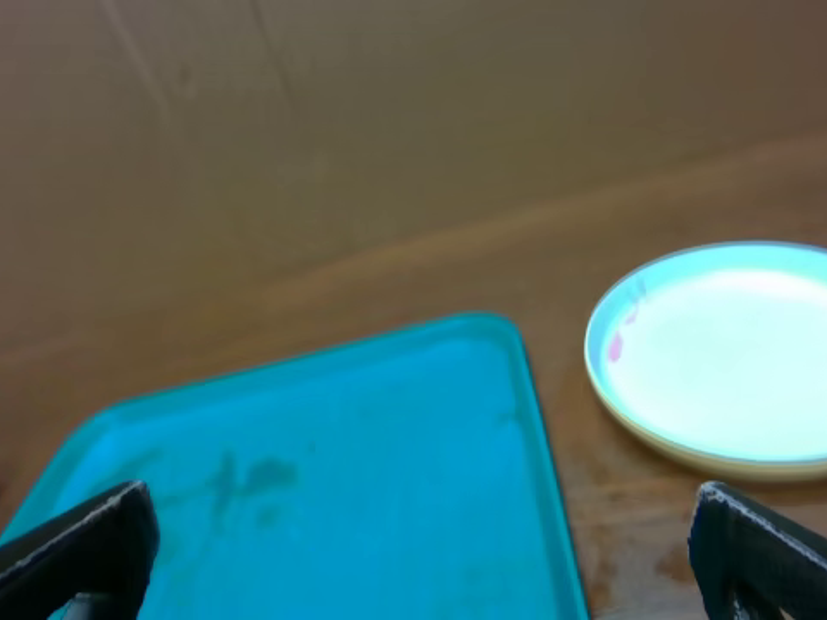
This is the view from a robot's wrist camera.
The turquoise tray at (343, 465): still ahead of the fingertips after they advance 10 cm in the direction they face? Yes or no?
yes

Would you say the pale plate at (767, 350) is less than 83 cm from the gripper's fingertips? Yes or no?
yes

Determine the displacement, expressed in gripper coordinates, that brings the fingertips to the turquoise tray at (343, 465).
Go 0.055 m to the left, 0.190 m down and 0.236 m forward.

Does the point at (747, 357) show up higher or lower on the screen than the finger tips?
The point at (747, 357) is higher in the image.

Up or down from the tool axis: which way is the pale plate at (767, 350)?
For pointing at the pale plate at (767, 350), the required vertical shift in the tool frame is down.

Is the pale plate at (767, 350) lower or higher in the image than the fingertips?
In the image, the pale plate at (767, 350) appears higher than the fingertips.

